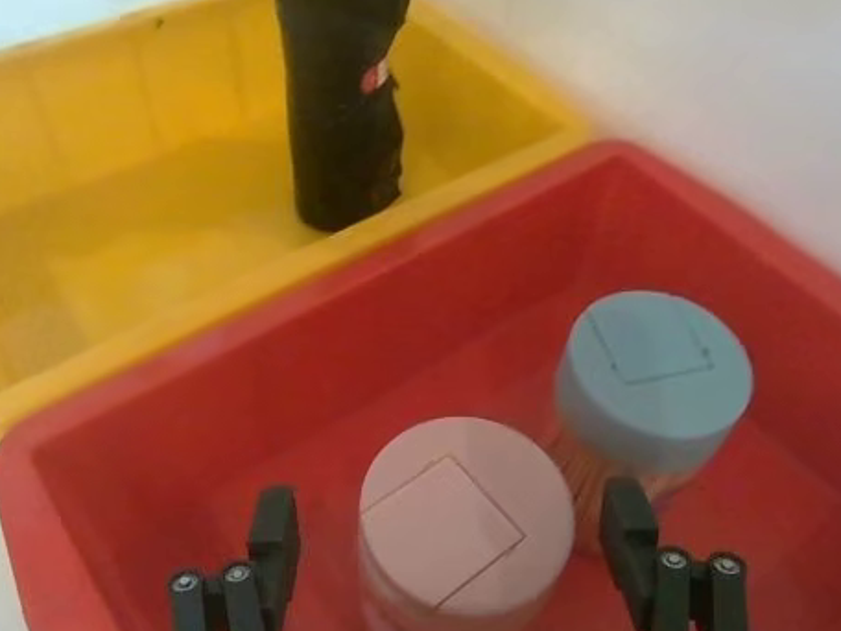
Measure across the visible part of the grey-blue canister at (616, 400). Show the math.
True span ~ 5.0 cm
Endpoints: (565, 349), (693, 476)
Span in pixels = sqrt((693 - 565)**2 + (476 - 349)**2) = 180 px
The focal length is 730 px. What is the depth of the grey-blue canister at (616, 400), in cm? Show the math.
Depth = focal length * true span / span in pixels = 730 * 5.0 / 180 = 20.3 cm
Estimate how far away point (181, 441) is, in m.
0.22
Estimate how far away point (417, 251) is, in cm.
23.8
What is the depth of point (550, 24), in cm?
30.9
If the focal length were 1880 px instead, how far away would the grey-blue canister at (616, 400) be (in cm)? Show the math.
Depth = focal length * true span / span in pixels = 1880 * 5.0 / 180 = 52.2 cm
